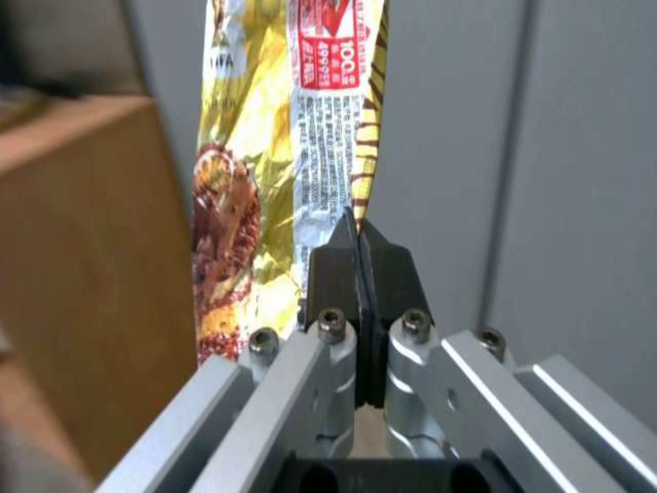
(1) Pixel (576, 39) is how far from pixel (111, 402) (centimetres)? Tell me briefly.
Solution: Going straight from pixel (111, 402) to pixel (576, 39) covers 71.6 cm.
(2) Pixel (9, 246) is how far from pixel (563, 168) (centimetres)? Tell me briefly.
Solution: Going straight from pixel (563, 168) to pixel (9, 246) covers 64.1 cm.
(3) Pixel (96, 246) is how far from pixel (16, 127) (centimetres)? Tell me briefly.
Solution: Going straight from pixel (16, 127) to pixel (96, 246) covers 17.4 cm.
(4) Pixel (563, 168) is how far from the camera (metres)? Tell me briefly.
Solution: Pixel (563, 168) appears at a camera distance of 0.359 m.
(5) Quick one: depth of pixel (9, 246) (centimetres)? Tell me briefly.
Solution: The z-distance from the camera to pixel (9, 246) is 39.2 cm.
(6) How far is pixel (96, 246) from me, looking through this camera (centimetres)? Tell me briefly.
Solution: The distance from the camera to pixel (96, 246) is 48.8 cm.
